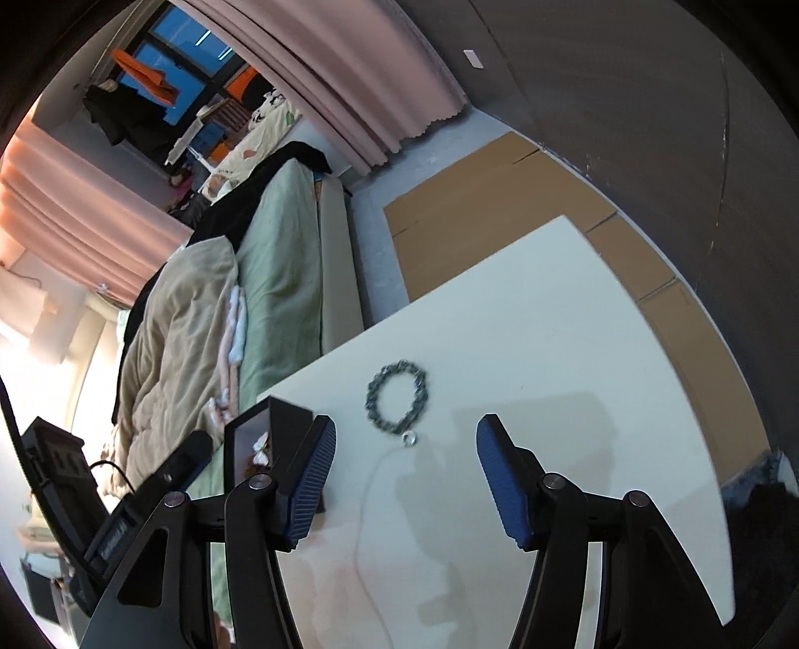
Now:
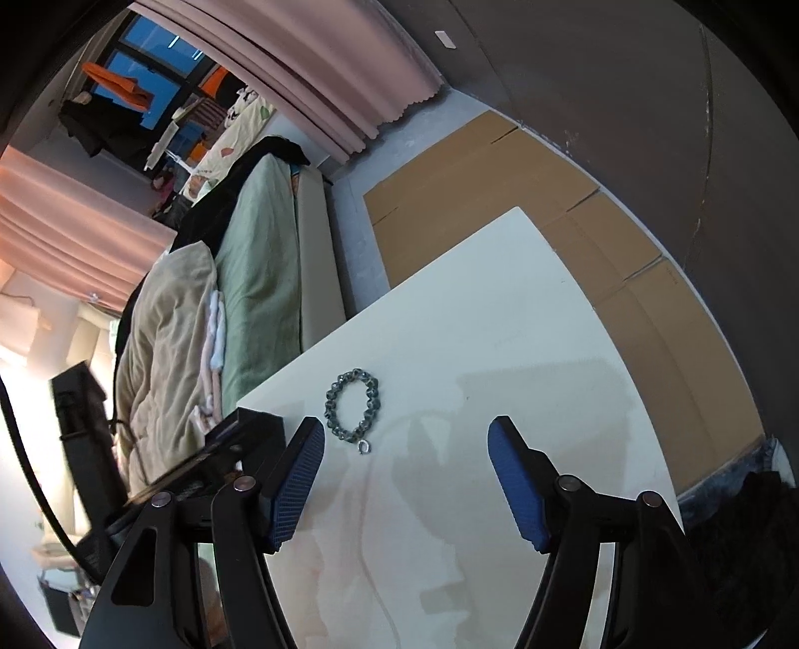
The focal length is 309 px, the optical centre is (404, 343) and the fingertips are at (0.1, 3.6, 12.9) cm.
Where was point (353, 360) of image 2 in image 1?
[397, 354]
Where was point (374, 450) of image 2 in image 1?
[418, 443]
